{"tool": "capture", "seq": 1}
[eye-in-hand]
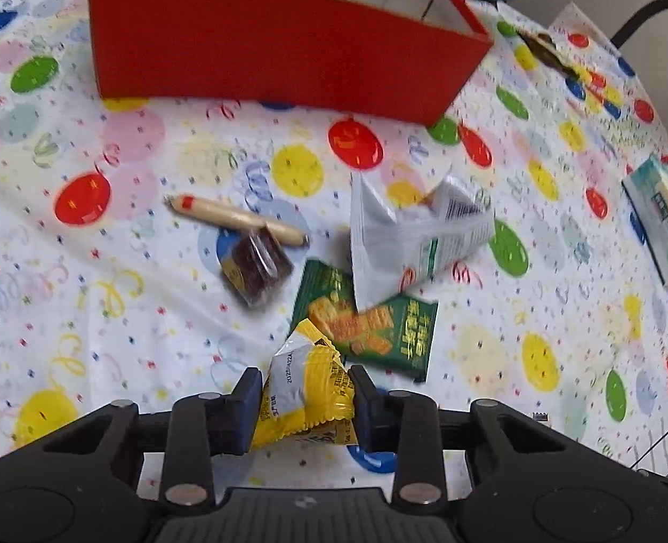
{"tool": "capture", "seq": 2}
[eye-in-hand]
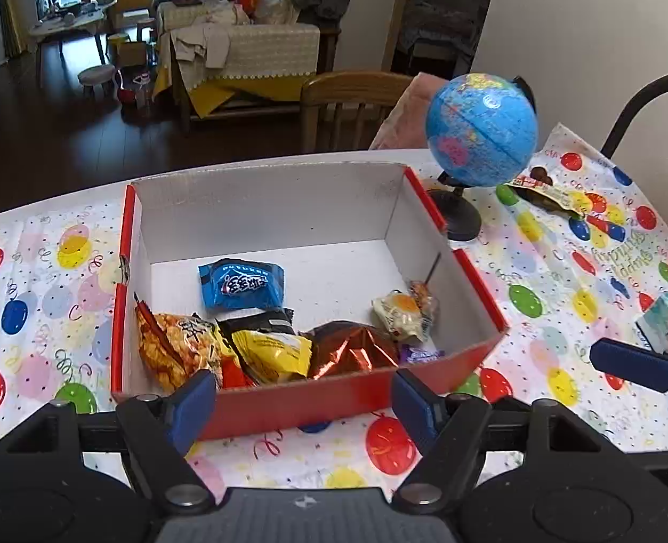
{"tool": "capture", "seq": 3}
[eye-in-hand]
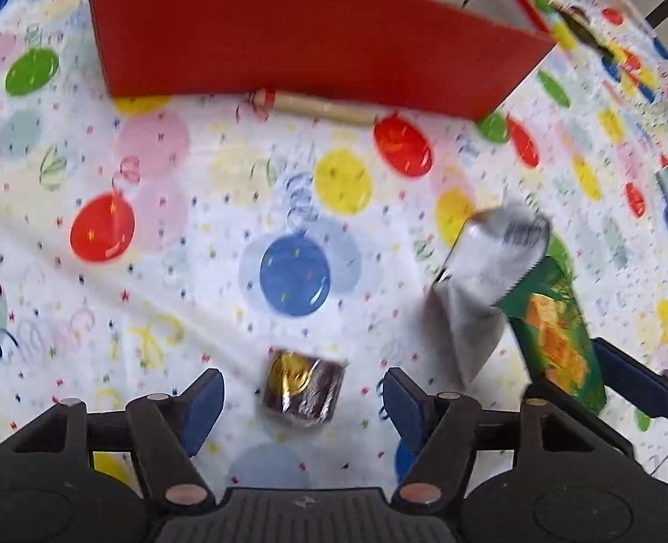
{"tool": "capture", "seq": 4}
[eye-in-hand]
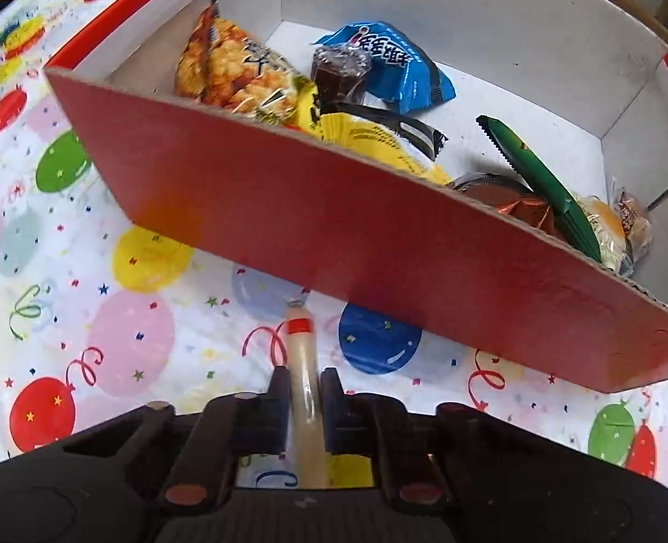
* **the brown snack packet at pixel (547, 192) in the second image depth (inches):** 22.5
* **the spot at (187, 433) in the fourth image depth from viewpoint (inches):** 3.2
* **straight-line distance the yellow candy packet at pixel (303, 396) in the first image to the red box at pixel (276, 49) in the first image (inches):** 8.3
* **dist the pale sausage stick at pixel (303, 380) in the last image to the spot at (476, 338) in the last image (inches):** 3.1
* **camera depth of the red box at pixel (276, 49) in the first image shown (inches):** 9.0
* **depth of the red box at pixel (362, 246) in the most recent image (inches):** 4.9
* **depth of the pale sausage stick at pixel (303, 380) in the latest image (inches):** 5.4
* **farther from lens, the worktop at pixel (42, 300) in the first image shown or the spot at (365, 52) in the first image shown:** spot at (365, 52) in the first image shown
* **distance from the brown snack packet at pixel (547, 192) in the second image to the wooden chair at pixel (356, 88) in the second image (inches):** 17.9
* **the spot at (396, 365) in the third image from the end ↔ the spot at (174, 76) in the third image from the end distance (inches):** 72.3
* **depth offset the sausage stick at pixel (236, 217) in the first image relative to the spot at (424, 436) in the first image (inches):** 5.5
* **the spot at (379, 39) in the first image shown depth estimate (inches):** 9.0
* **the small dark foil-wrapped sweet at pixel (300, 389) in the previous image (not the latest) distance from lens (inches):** 7.1
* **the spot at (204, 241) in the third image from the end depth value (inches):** 15.4
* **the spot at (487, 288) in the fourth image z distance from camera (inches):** 4.8
